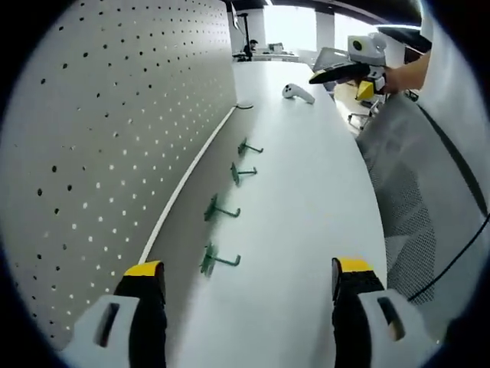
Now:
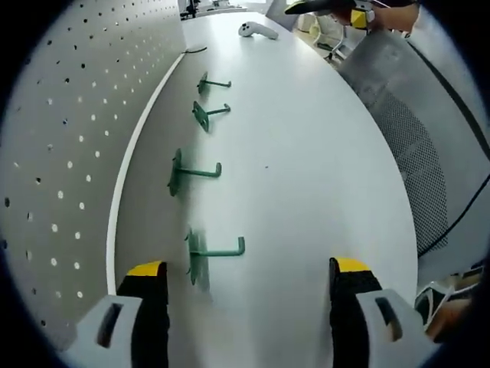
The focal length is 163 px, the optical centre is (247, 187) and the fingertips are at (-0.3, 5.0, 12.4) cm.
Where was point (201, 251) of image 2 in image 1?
[213, 256]
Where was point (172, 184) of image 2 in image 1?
[207, 214]
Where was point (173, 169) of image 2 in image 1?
[210, 205]
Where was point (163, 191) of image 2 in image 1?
[199, 218]
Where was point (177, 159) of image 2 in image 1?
[214, 199]
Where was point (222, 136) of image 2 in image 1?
[246, 191]
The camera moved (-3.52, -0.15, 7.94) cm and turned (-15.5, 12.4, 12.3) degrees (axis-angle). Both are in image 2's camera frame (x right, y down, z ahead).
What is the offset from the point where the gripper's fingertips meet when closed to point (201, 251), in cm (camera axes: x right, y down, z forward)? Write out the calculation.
In image 1: (213, 256)
Lens distortion: too large to triangulate
Depth: about 11.9 cm
Right of the camera: about -3.6 cm
Down from the camera: about 5.1 cm
From the fingertips = (right, down, depth) - fingertips = (-3.6, 5.1, 11.9) - (-0.3, 5.0, 12.4) = (-3.3, 0.1, -0.5) cm
If I closed now, would that point be between the fingertips? maybe
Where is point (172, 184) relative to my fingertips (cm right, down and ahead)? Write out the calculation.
In image 1: (207, 214)
Lens distortion: small
Corrected for the turn = (207, 214) rotated by (15.5, -12.4, -12.3) degrees = (170, 183)
Parallax in x = 170 - 172 = -2 px, too small to triangulate
Depth: about 13.2 cm
Right of the camera: about -6.5 cm
Down from the camera: about -0.3 cm
From the fingertips = (right, down, depth) - fingertips = (-6.5, -0.3, 13.2) - (-0.3, 5.0, 12.4) = (-6.2, -5.3, 0.8) cm
If I closed now, would that point be between the fingertips? no
